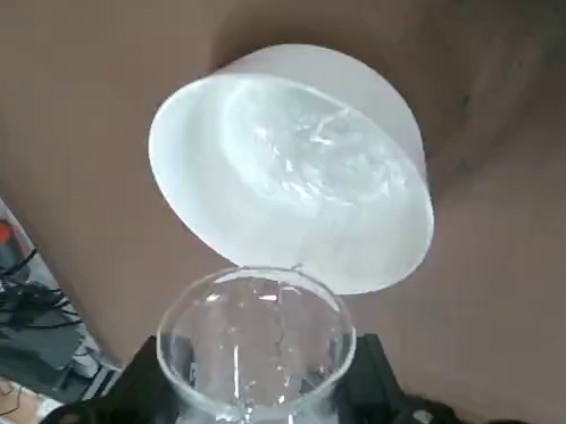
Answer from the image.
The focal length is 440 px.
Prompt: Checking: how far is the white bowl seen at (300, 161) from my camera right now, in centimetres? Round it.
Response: 20 cm

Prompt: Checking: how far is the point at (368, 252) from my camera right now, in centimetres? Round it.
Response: 19 cm

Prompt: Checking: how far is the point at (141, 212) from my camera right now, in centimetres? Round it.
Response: 31 cm

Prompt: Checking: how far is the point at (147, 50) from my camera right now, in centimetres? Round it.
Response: 20 cm

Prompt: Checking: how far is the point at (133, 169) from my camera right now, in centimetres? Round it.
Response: 28 cm

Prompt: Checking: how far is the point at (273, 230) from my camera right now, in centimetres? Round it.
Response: 22 cm

